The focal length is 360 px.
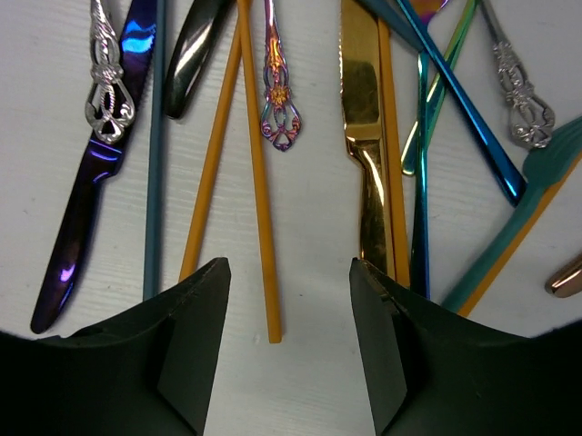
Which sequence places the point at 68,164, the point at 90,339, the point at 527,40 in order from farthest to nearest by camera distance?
the point at 68,164 → the point at 527,40 → the point at 90,339

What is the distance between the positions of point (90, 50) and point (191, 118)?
58 mm

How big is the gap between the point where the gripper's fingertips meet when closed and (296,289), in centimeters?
4.6

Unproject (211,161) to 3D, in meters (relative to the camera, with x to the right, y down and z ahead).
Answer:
(-0.038, -0.028, 0.181)

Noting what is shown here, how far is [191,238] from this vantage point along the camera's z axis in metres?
0.187

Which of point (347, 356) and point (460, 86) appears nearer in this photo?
point (460, 86)

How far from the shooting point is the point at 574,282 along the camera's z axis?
17.9 centimetres

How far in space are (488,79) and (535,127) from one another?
32 millimetres

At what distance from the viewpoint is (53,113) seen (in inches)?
7.24

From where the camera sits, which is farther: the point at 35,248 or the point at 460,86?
the point at 35,248

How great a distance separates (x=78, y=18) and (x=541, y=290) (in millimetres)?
273

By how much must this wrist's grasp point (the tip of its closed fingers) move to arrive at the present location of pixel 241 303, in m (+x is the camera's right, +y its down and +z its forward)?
(-0.025, 0.026, 0.045)

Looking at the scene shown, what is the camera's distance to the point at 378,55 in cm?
16.9

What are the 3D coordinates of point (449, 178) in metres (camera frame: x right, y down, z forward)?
(0.081, -0.019, 0.178)

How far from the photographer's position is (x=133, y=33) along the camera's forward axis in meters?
0.173

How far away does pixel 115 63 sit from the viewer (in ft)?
0.572

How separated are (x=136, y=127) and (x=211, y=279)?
105 millimetres

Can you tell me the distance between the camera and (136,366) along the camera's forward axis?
0.065 m

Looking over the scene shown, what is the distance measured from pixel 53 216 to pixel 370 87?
0.587ft

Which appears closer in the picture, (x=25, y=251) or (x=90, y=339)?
(x=90, y=339)

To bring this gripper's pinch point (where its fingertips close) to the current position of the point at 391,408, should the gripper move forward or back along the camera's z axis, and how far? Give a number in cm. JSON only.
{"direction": "back", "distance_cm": 6.1}

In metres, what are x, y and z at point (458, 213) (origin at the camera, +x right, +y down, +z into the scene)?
(0.087, -0.001, 0.181)

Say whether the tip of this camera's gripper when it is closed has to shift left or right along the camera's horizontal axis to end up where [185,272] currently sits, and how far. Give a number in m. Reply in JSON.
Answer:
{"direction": "left", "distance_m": 0.055}

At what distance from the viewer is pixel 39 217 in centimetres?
19.3

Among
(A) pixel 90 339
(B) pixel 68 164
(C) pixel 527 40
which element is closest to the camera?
(A) pixel 90 339

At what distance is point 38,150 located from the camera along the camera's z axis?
187 millimetres

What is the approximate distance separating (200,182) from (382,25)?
0.379 feet
